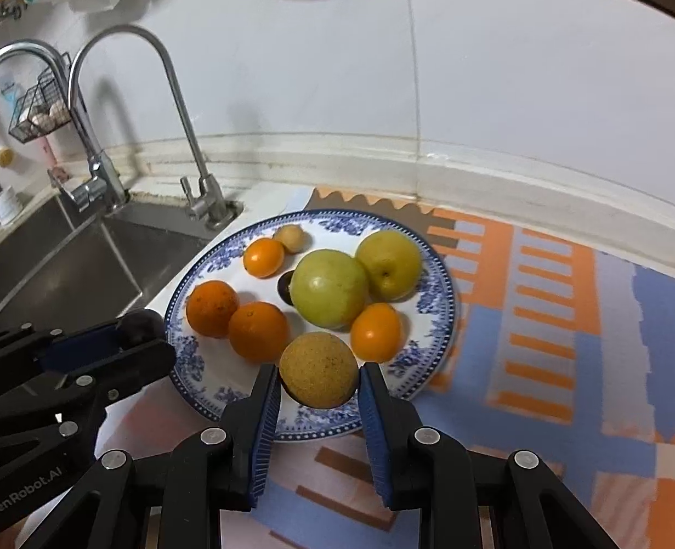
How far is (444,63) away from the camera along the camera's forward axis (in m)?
0.255

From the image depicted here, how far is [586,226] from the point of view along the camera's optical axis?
0.272 meters

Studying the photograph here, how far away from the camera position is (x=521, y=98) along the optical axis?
0.244 meters

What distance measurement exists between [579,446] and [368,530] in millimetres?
132

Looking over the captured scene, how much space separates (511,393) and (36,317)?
1.710 feet

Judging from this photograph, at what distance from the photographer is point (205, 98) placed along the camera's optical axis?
0.392 meters

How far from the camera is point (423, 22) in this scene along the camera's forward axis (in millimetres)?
235

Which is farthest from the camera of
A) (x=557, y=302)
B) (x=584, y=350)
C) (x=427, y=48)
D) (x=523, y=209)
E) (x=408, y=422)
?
(x=523, y=209)

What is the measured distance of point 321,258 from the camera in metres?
0.205

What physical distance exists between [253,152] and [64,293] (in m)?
0.319

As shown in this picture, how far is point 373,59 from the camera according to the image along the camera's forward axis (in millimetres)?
281

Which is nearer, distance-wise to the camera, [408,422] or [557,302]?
[408,422]

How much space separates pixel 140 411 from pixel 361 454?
15.5 centimetres

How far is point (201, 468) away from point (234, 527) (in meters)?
0.122

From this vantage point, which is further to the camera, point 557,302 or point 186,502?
point 557,302

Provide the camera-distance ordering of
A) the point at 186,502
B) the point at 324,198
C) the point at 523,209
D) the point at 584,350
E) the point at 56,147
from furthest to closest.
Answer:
1. the point at 56,147
2. the point at 324,198
3. the point at 523,209
4. the point at 584,350
5. the point at 186,502

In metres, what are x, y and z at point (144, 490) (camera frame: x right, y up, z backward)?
(-0.042, -0.048, -0.055)

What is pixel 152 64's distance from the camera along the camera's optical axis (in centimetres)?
38.0

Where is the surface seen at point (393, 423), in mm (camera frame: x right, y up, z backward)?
(15, -40, -84)

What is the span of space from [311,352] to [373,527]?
0.108 metres

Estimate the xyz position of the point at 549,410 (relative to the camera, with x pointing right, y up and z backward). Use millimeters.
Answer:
(132, -82, -166)

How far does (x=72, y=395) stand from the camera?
0.291 feet

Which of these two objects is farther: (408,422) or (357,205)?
(357,205)
